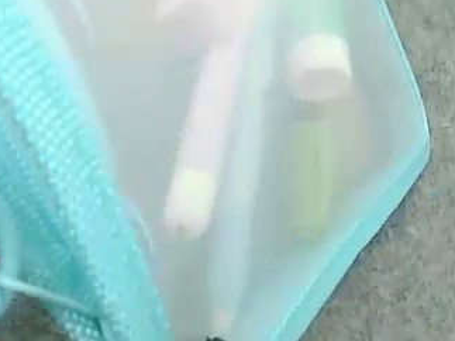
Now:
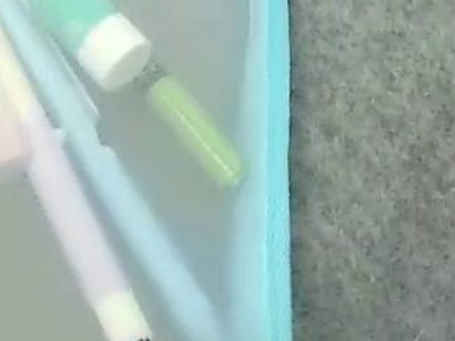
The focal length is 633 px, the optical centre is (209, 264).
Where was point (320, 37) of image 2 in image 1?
out of view
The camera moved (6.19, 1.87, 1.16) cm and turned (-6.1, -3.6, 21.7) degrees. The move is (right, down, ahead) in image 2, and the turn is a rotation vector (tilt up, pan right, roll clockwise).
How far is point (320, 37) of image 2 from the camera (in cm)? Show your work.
Match in image 1: out of view, so can't triangulate
Depth ≈ 23.2 cm
